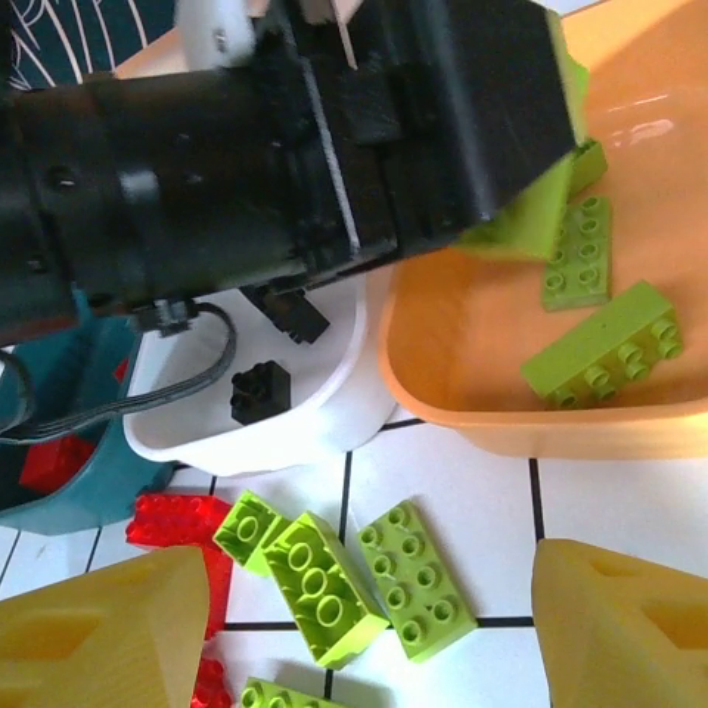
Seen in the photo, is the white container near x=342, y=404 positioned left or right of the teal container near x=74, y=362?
right
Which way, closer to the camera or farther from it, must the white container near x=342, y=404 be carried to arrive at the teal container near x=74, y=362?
farther
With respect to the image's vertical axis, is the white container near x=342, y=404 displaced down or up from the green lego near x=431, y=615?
up
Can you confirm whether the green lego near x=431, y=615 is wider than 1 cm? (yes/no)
yes
